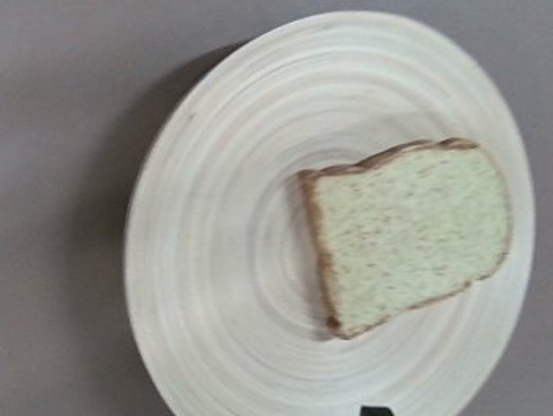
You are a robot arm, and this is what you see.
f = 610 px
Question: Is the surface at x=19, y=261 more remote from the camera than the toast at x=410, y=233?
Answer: no

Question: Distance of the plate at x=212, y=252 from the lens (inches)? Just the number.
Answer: 14.9

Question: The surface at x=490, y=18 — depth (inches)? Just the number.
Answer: 19.0

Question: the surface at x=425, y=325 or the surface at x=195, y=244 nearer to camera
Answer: surface at x=195, y=244

